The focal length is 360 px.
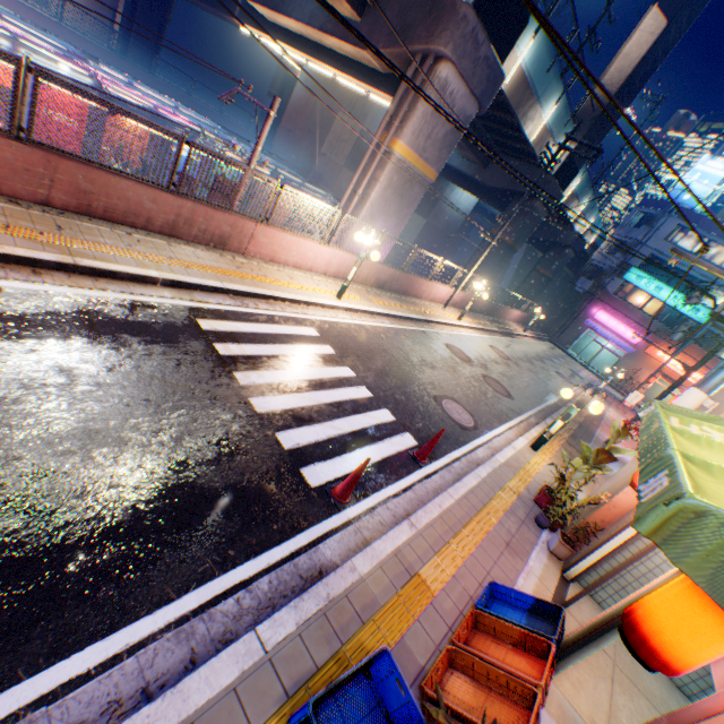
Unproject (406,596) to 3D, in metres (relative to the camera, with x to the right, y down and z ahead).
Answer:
(0.54, 2.82, 4.35)

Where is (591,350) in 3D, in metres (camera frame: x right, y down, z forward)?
(25.29, -1.31, 39.97)

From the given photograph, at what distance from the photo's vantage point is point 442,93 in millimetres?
12922

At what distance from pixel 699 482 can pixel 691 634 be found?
3.38 feet

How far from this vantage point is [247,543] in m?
4.07

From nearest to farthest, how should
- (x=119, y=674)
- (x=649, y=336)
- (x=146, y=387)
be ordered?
(x=119, y=674), (x=146, y=387), (x=649, y=336)

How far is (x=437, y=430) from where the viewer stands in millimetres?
8695

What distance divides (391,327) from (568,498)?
791cm

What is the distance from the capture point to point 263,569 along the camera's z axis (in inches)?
155

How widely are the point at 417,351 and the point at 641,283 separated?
33679 millimetres

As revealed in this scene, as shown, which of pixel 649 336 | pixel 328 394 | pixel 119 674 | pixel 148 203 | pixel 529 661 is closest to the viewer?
pixel 119 674

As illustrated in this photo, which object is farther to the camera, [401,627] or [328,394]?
[328,394]

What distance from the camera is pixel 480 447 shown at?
9180 millimetres

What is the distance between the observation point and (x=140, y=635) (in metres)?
3.00

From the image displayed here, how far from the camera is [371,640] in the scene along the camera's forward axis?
12.2 ft

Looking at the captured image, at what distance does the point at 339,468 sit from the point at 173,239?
6.93 m

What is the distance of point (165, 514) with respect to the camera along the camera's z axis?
3859mm

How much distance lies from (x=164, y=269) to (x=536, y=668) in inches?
341

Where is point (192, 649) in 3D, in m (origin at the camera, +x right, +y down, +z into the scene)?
(-1.44, 2.45, 3.08)

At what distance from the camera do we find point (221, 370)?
6.21 meters

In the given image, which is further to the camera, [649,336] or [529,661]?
[649,336]

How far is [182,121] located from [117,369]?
18.5m

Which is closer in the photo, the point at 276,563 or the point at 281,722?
the point at 281,722
